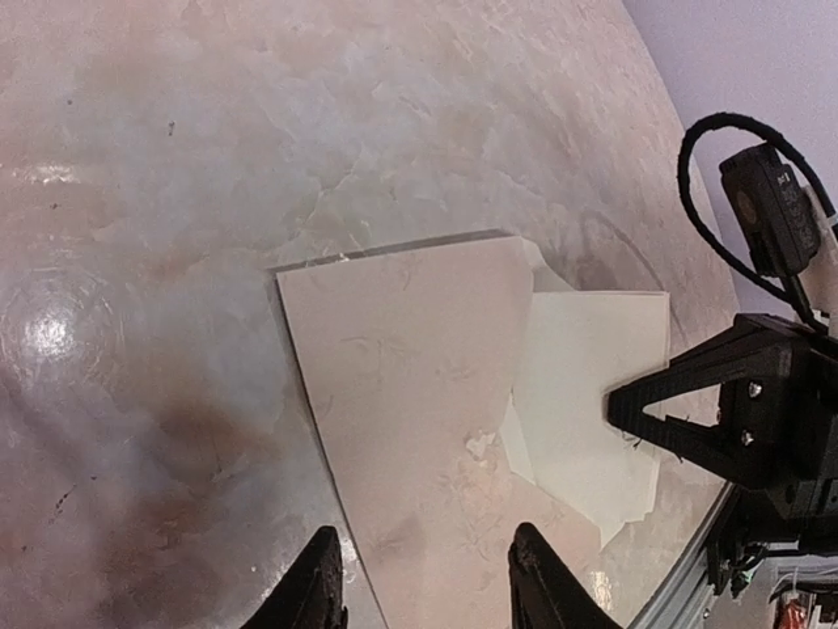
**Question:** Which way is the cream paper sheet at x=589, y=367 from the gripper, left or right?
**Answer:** Right

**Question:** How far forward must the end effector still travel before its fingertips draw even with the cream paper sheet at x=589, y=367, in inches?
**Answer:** 3.7 inches

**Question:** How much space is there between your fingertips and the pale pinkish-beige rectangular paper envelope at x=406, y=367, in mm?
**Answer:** 78 millimetres

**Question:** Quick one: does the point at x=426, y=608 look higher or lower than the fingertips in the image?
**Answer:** Lower

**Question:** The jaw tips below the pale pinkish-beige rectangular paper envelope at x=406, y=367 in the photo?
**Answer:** Yes

